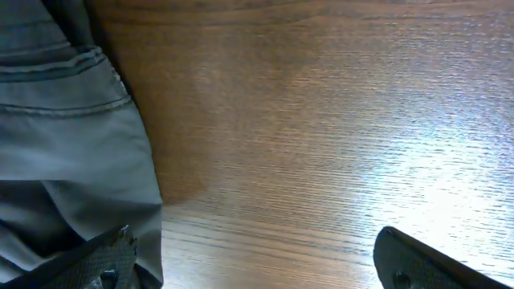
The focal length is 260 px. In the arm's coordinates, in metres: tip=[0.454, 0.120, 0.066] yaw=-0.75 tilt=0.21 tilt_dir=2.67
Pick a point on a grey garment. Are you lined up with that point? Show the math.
Grey garment: at (79, 189)
Going straight down, the gripper lands at: (279, 145)
Error right in the picture ≈ -0.125 m
Error up in the picture ≈ -0.030 m
Picture right, in the arm's axes = (cos(yaw), sin(yaw)) = (cos(-0.75), sin(-0.75)) = (0.732, -0.682)
Picture up, in the arm's axes = (-sin(yaw), cos(yaw)) = (0.682, 0.732)
Move = error right * picture right + error up * picture up = -0.125 * (0.732, -0.682) + (-0.030) * (0.682, 0.732) = (-0.112, 0.063) m
Target = tip + move = (0.454, 0.120) + (-0.112, 0.063) = (0.342, 0.183) m
Distance to move = sqrt((-0.112)^2 + 0.063^2) = 0.129 m
Lined up (within 0.02 m)? 0.129 >= 0.02, so no
